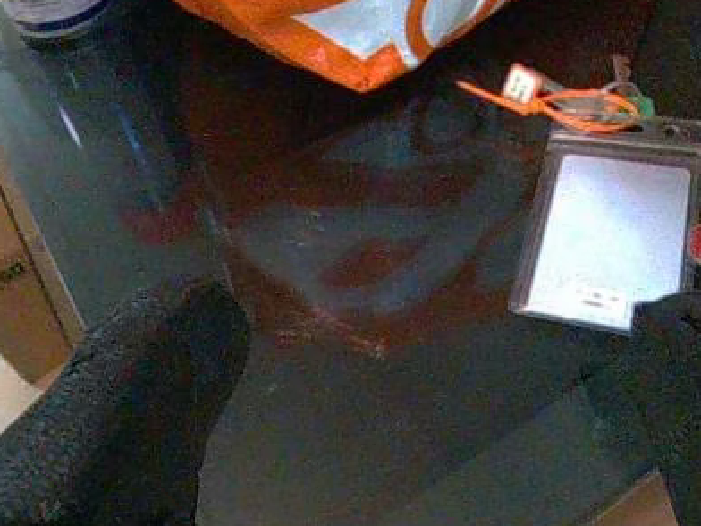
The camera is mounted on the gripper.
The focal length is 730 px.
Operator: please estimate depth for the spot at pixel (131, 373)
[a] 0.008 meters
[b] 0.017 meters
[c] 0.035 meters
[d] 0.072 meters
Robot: [d]
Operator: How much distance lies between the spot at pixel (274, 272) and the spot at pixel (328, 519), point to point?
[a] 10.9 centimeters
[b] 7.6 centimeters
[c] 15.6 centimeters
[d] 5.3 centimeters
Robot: [a]
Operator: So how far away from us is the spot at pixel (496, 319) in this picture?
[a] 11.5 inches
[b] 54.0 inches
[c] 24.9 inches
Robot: [a]
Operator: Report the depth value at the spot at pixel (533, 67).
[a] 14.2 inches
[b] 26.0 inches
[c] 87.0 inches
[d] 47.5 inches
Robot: [a]
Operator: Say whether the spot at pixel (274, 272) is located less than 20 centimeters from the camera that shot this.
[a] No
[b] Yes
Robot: [a]
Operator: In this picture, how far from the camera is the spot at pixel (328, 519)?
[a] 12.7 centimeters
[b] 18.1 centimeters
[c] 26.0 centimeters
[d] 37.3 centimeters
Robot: [c]
